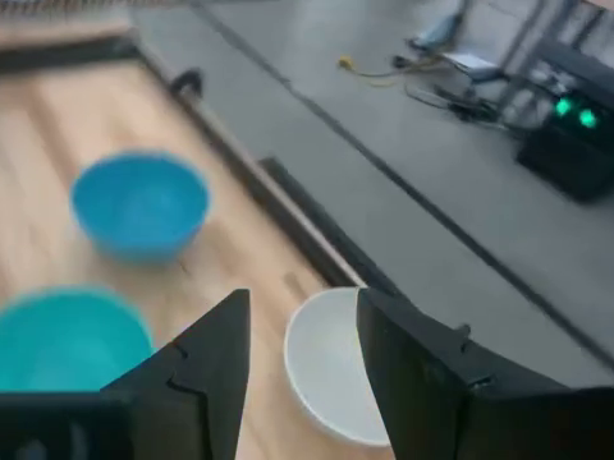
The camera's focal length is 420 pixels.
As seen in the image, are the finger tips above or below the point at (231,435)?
above

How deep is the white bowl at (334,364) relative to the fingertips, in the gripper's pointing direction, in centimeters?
approximately 25.5 cm

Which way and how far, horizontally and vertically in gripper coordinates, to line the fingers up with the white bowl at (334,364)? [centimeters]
6.1 cm right / 22.2 cm down

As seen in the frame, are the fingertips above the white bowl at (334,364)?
yes

